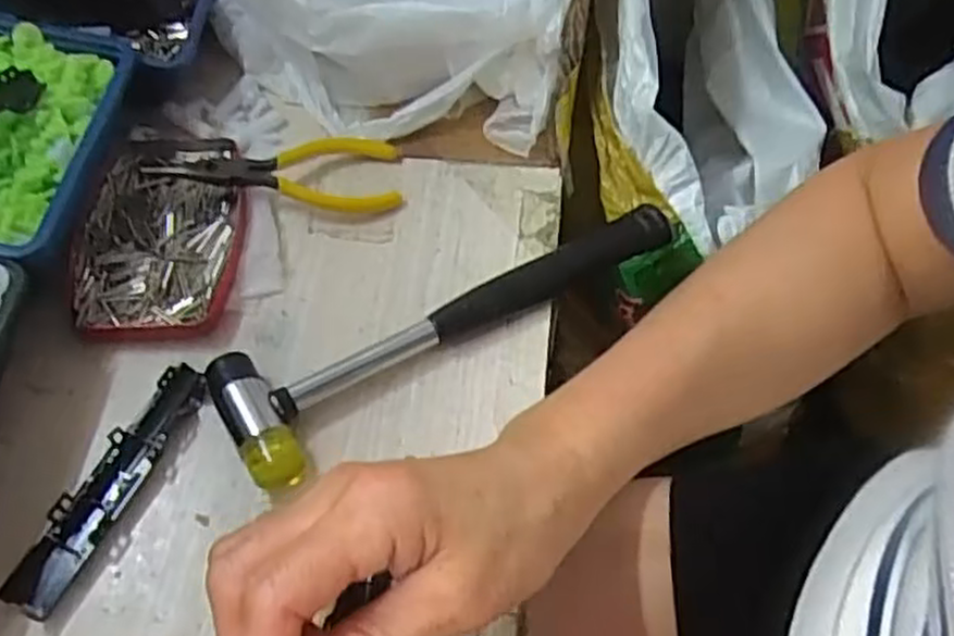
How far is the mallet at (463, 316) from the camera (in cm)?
38.3
